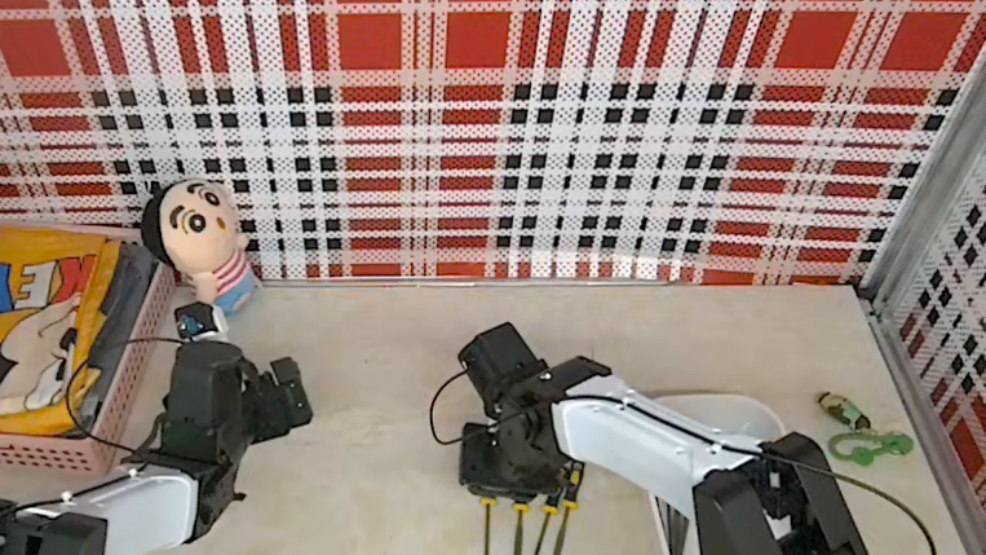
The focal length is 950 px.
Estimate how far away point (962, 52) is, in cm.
101.9
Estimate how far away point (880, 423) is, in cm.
109.7
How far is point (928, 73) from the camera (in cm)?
104.5
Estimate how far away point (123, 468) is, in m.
0.723
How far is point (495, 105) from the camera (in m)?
1.088
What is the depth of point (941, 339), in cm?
116.1
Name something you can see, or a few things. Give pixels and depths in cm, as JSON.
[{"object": "pink perforated basket", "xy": [23, 449], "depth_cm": 102.1}, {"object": "yellow printed folded cloth", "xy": [18, 346], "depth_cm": 108.7}, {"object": "cartoon boy plush doll", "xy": [191, 221], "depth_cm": 110.6}]
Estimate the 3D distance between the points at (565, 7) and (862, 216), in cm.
50.3
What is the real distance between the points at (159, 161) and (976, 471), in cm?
102.9
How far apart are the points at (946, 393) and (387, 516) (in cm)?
70.4
